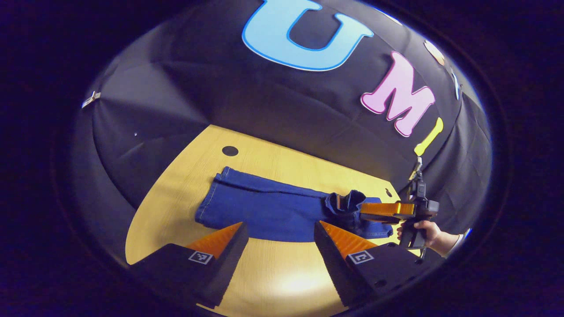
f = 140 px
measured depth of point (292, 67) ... 30.2 centimetres
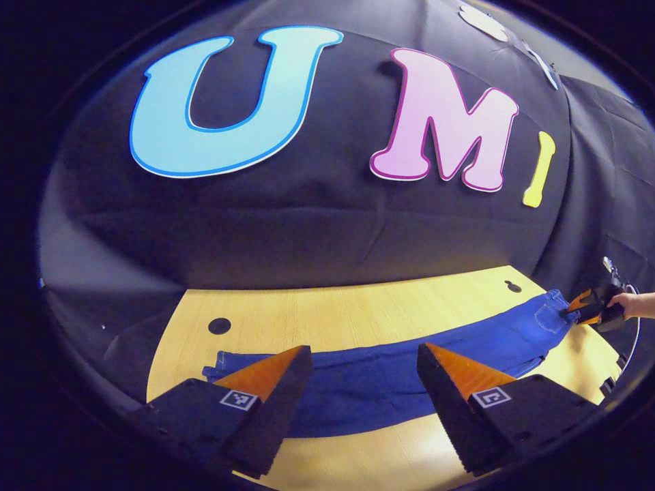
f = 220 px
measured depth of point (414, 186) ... 37.1 centimetres
